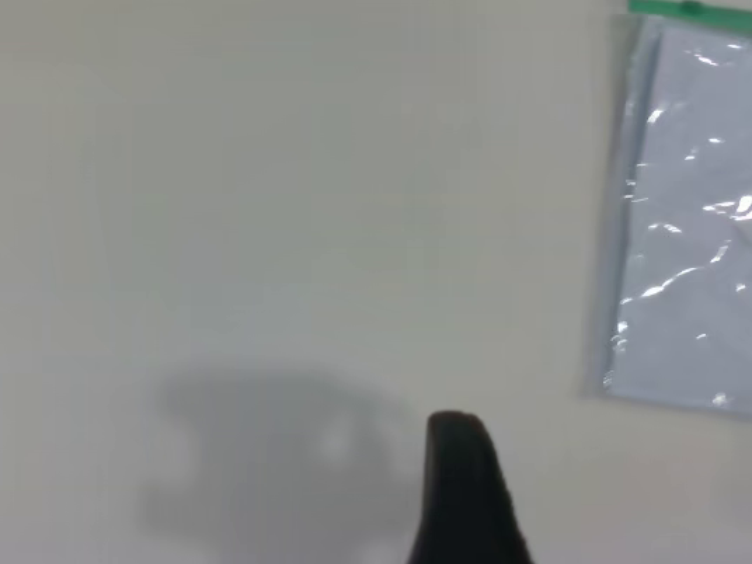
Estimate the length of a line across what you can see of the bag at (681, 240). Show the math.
True span ≈ 24.2 cm
Opposite edges: (681, 3), (681, 404)
Span in pixels = 404 - 3 = 401 px
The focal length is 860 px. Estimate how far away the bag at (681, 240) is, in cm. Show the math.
Distance from the camera = focal length · true span / span in pixels = 860 · 24.2 / 401 = 51.9 cm
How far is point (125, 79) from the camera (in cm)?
53.0
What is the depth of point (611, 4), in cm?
53.3
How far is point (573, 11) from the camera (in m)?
0.533
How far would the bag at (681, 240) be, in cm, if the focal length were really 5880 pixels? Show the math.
Distance from the camera = focal length · true span / span in pixels = 5880 · 24.2 / 401 = 354.9 cm
